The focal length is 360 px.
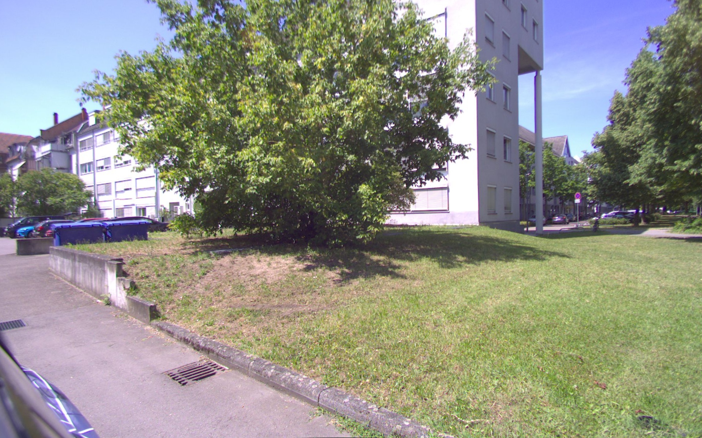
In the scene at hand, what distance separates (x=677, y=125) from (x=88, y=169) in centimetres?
5881

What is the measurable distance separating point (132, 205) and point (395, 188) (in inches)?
1594

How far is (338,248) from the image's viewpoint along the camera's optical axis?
26.2 feet

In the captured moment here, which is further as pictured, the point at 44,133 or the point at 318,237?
the point at 44,133

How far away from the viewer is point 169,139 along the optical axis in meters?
8.04

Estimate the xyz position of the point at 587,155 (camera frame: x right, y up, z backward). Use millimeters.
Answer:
(22851, 5689, -34397)

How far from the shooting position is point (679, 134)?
1613 centimetres

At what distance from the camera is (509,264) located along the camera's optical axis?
282 inches

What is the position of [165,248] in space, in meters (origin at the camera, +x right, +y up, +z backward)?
(-4.15, -0.69, -8.42)

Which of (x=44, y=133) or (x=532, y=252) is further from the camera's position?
(x=44, y=133)

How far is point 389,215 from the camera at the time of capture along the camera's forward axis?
704 cm

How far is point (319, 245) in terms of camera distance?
8549mm

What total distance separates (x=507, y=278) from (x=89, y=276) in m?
7.91

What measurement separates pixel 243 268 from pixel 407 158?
4.58m

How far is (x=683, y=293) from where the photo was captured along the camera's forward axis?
5.53 m

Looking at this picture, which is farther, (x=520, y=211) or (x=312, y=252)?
(x=520, y=211)

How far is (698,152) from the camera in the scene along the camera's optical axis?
1410 cm

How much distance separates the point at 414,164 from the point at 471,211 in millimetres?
11499

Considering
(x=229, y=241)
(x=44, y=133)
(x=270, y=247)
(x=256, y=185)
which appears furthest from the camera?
(x=44, y=133)

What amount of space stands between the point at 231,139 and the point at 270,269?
10.2 feet

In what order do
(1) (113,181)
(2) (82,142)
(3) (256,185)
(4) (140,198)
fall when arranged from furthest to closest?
(2) (82,142)
(1) (113,181)
(4) (140,198)
(3) (256,185)

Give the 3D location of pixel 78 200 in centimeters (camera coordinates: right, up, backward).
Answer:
(-3176, 199, -4333)

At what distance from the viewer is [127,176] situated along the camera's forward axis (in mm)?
41626
